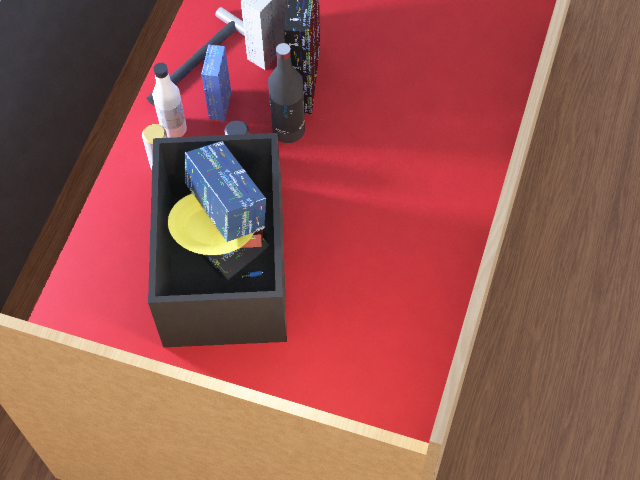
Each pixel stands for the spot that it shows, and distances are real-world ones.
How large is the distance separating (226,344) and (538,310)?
107.1 cm

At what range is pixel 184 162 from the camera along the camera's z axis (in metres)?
2.439

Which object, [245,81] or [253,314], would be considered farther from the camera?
[245,81]

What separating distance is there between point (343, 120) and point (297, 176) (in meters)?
0.186

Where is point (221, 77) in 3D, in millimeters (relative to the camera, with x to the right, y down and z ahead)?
(-221, -364, 2547)

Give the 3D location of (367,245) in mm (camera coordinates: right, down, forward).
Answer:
(104, 12, 2498)

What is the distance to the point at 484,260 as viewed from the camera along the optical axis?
1.923 m

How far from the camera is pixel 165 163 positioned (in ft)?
8.004

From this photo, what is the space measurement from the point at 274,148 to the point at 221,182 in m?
0.151

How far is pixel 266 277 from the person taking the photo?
2.461 m

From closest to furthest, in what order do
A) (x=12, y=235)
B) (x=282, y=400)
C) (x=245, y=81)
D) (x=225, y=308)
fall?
(x=282, y=400) → (x=225, y=308) → (x=245, y=81) → (x=12, y=235)

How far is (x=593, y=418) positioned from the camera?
2959 millimetres

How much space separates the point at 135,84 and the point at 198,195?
4.090ft

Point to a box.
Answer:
(225, 191)

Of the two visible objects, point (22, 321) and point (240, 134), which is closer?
point (22, 321)

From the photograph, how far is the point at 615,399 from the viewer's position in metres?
2.983

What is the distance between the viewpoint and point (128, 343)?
2.394 metres

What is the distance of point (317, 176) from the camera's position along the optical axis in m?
2.584
